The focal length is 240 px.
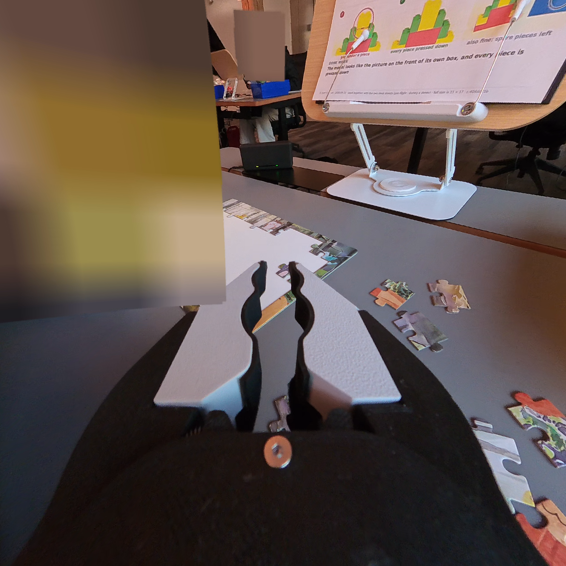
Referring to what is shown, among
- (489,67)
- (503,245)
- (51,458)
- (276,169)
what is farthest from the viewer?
(276,169)

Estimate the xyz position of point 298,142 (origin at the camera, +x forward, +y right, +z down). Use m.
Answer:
(3.694, 0.242, -2.147)

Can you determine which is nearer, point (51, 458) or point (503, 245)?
point (51, 458)

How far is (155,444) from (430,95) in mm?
401

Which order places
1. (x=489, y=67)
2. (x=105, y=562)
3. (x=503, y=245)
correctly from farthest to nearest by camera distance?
1. (x=503, y=245)
2. (x=489, y=67)
3. (x=105, y=562)

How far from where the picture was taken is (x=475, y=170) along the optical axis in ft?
7.485

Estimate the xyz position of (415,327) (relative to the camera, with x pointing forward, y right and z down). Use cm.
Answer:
(22.3, 12.3, 4.1)

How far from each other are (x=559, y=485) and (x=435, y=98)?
1.187ft

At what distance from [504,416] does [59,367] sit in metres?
0.370

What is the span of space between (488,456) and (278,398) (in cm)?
13.7

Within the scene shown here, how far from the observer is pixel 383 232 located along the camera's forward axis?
348mm

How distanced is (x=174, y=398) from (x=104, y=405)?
18 mm

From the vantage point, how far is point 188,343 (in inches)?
3.18

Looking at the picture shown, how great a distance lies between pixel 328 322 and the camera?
0.090 metres

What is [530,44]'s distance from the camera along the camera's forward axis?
9.03 inches

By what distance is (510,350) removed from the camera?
0.198m

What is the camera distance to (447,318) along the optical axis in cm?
22.7

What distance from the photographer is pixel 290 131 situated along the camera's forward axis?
4300mm

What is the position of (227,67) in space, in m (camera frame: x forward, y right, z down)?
(2.083, -0.473, -1.857)

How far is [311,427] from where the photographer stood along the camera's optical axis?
16.9cm

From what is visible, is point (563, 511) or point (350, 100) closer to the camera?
point (563, 511)

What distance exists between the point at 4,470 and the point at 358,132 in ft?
1.842

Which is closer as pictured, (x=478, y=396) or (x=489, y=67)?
(x=478, y=396)
